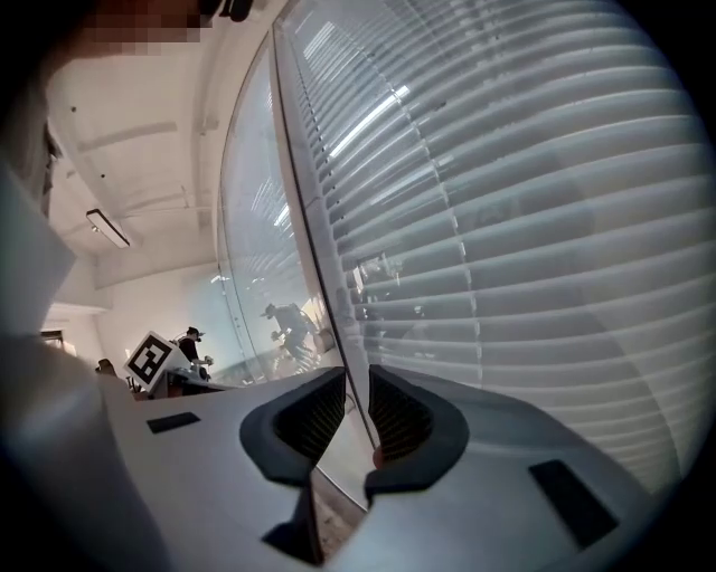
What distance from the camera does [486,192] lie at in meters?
0.101

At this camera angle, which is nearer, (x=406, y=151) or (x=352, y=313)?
(x=406, y=151)

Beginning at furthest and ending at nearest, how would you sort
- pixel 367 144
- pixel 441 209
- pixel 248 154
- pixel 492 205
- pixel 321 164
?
pixel 248 154, pixel 321 164, pixel 367 144, pixel 441 209, pixel 492 205

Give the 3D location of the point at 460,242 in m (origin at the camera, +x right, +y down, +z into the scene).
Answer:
(0.087, -0.035, 0.125)

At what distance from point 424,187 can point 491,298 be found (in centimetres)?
11.2

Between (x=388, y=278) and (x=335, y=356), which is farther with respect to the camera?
(x=335, y=356)

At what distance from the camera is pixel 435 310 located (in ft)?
0.498

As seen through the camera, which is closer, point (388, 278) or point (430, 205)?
point (430, 205)

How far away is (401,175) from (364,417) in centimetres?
33.3

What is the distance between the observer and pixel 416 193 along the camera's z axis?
0.140 m

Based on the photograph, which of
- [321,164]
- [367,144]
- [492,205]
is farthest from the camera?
[321,164]

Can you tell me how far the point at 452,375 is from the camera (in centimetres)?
14.8

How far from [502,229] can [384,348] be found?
0.179m

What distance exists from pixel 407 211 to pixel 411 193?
0.057ft

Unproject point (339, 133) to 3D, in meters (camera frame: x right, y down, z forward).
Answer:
(-0.021, -0.202, 0.181)

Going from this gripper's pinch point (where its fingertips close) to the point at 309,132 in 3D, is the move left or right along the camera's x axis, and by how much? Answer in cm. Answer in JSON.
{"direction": "left", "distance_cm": 6.8}

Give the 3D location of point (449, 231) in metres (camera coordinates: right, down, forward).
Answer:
(0.080, -0.045, 0.129)

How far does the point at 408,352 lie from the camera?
0.600 feet

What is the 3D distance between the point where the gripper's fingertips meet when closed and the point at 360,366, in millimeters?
145

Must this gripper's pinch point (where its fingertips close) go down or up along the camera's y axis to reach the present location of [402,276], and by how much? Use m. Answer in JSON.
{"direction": "up", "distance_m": 0.062}

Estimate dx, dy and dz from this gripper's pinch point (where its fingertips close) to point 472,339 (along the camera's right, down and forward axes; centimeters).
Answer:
(11.2, -0.4, 2.4)

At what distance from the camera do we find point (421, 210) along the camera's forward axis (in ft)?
0.466

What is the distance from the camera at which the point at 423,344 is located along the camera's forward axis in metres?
0.168

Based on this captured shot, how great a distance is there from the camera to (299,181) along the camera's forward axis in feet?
0.726

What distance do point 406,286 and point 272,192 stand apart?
1.162ft

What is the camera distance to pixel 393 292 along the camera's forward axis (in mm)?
183

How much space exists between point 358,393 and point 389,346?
0.336ft
